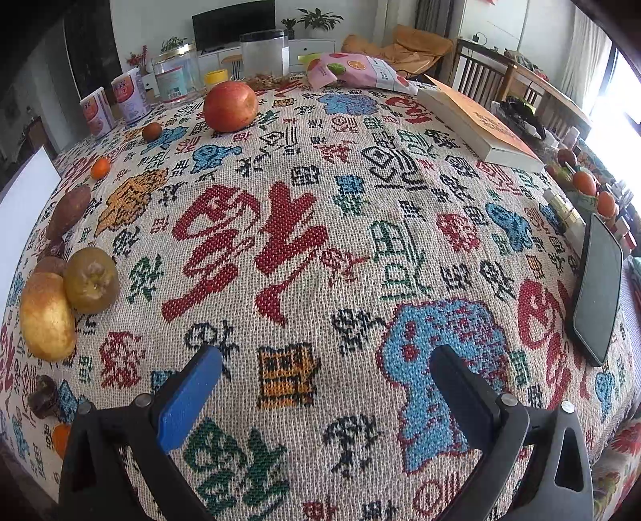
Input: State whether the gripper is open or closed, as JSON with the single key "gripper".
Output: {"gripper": "open"}
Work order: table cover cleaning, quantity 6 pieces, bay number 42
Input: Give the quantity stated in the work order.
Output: 6 pieces
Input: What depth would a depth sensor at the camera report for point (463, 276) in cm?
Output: Roughly 15.3 cm
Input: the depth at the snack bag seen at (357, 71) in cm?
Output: Roughly 30.3 cm
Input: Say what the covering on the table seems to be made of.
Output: woven fabric
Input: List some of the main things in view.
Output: patterned tablecloth, fruit, phone, jars, cups, pink packet, television
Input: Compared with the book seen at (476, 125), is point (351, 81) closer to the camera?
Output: No
